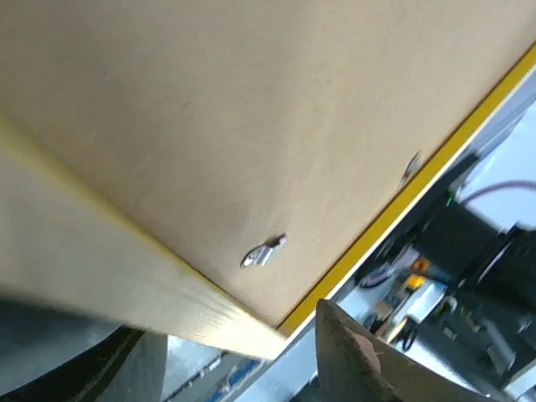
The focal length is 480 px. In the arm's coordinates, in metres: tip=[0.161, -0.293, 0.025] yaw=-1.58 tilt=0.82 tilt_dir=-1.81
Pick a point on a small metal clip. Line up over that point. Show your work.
Small metal clip: pixel (262, 252)
Spot straight below the gripper: (213, 286)
Offset right in the image ~ 0.024 m
Offset up in the image ~ -0.011 m (measured parallel to the ground, though from here the point appears above the landing spot)
Image right, in the arm's axes = (cos(yaw), sin(yaw)) = (cos(-1.58), sin(-1.58)) = (-0.009, -1.000)
Image up, in the arm's axes = (-sin(yaw), cos(yaw)) = (1.000, -0.009)
Move = offset right * image right + offset up * image up = 0.024 * (-0.009, -1.000) + (-0.011) * (1.000, -0.009) = (-0.011, -0.024) m
Goal = tip + move = (0.161, -0.293) + (-0.011, -0.024) = (0.150, -0.317) m
Length of the move = sqrt((-0.011)**2 + (-0.024)**2) = 0.026 m
Lined up before moving (within 0.02 m)? 0.026 >= 0.02, so no
